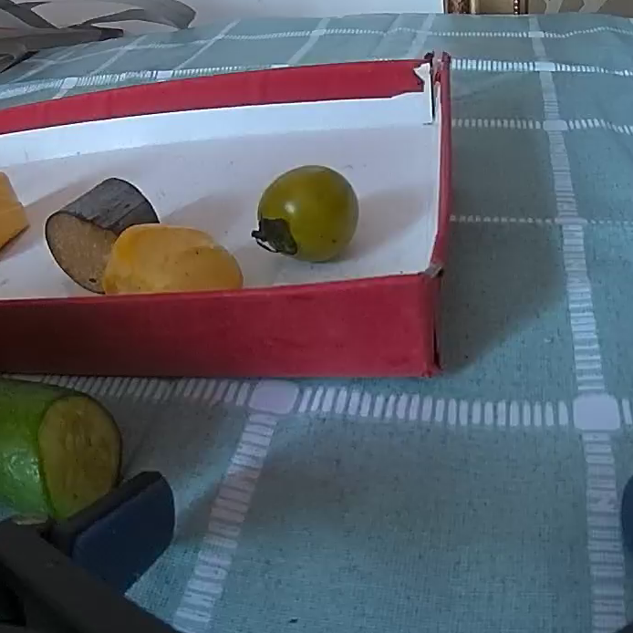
A rangefinder aimed at the green tomato at (308, 205) accidentally measured the green cucumber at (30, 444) instead. Is the resulting reading for the green tomato at (308, 205) too low or too high?
Answer: Too low
Pulled directly away from the camera, would the green tomato at (308, 205) lead the way ahead of the green cucumber?
Answer: Yes
In this frame rotated by 180 degrees, is the green tomato at (308, 205) to the left or right of the green cucumber?
Answer: Left
If this photo were rotated 180 degrees, would the green cucumber end up right of centre?
Answer: Yes
If the photo is revealed on screen with a downward wipe, which of the green tomato at (308, 205) or the green cucumber shows up first?
Answer: The green tomato
